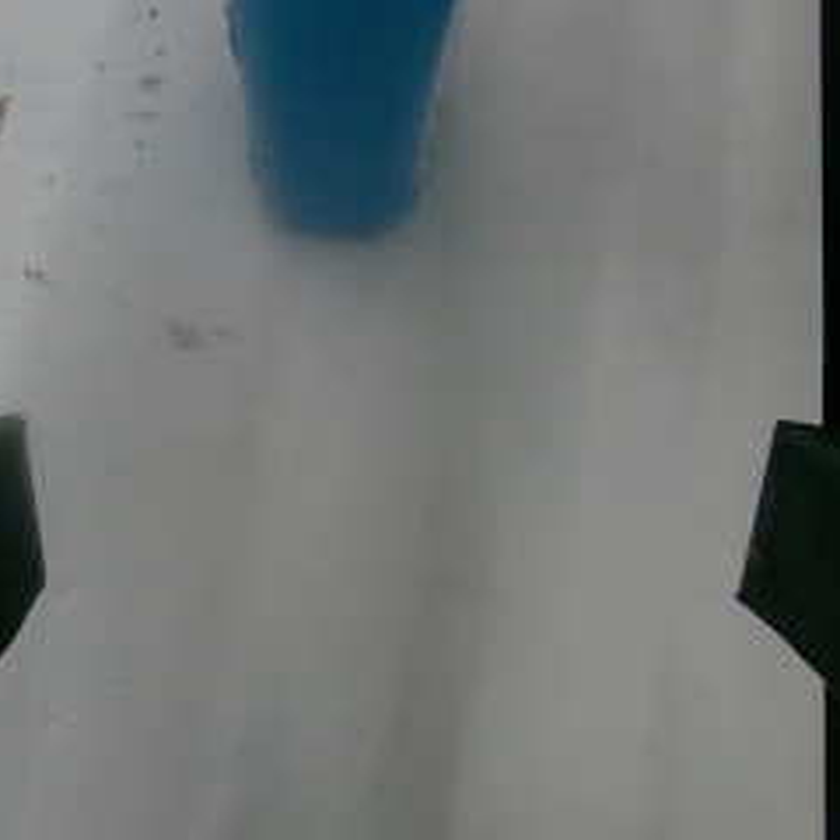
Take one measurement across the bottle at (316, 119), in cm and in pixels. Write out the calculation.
Actual size ~ 3.8 cm
Opposite edges: (246, 119), (428, 119)
Size in the image = 428 - 246 = 182 px
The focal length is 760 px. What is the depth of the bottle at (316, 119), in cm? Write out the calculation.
Distance from the camera = focal length * actual size / size in the image = 760 * 3.8 / 182 = 15.9 cm
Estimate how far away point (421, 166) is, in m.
0.182
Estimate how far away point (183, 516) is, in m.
0.188
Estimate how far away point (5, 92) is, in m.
0.212
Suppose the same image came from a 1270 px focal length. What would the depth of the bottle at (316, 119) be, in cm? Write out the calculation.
Distance from the camera = focal length * actual size / size in the image = 1270 * 3.8 / 182 = 26.5 cm
